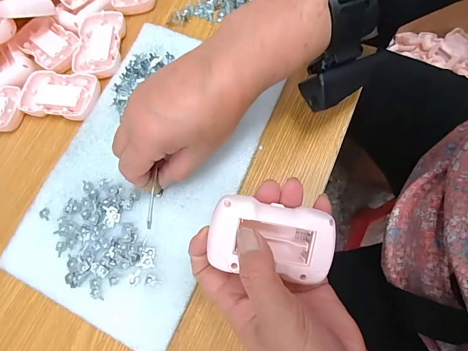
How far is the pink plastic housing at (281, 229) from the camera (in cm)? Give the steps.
Edge pixels: (208, 229), (334, 251)
Physical span ~ 9.0 cm
Apparent span = sqrt((334 - 208)**2 + (251 - 229)**2) = 128 px
Focal length ~ 310 px
Distance from the camera = focal length * physical span / apparent span = 310 * 9.0 / 128 = 21.8 cm
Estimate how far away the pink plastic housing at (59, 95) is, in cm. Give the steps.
Edge pixels: (21, 89), (98, 98)
Physical span ~ 8.7 cm
Apparent span = sqrt((98 - 21)**2 + (98 - 89)**2) = 78 px
Distance from the camera = focal length * physical span / apparent span = 310 * 8.7 / 78 = 34.6 cm
